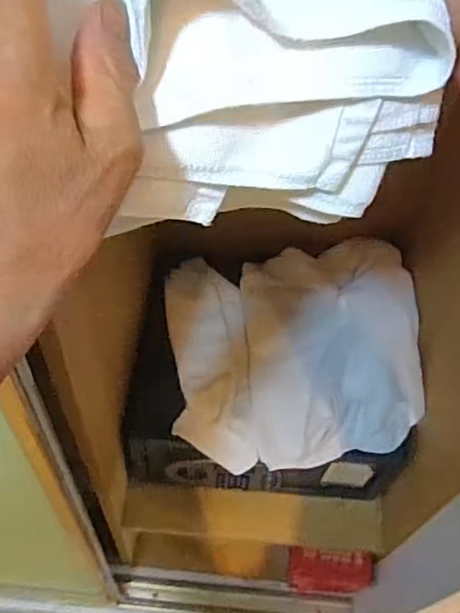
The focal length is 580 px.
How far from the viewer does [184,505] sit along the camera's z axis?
1001mm

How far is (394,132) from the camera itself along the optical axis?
26.5 centimetres

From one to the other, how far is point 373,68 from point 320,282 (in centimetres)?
76.3

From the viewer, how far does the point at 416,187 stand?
3.073 feet

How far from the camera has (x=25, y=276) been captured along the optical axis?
198mm

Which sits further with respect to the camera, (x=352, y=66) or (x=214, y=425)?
(x=214, y=425)

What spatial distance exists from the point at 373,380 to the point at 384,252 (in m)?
0.264

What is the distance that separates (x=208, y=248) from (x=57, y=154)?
0.861 m

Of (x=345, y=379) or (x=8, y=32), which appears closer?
(x=8, y=32)

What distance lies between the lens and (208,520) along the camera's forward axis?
100.9cm

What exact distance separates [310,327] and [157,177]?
701 millimetres

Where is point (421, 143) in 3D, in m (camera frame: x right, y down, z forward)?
(0.093, -0.081, 0.278)

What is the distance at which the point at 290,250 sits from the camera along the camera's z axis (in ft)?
3.394

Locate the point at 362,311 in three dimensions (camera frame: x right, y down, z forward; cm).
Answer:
(20.6, 0.3, 91.0)

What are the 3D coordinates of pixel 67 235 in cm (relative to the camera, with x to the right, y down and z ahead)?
(-5.7, -2.6, 19.8)

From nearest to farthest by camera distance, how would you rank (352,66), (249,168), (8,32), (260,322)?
(8,32) < (352,66) < (249,168) < (260,322)

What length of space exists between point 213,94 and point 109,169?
0.200ft

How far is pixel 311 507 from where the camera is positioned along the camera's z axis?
1.041 m

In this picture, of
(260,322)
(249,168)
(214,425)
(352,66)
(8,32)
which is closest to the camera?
(8,32)

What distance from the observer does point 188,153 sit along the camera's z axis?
246mm

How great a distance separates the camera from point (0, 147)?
18.0 cm

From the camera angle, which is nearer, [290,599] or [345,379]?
[345,379]

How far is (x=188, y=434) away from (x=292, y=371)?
181 millimetres
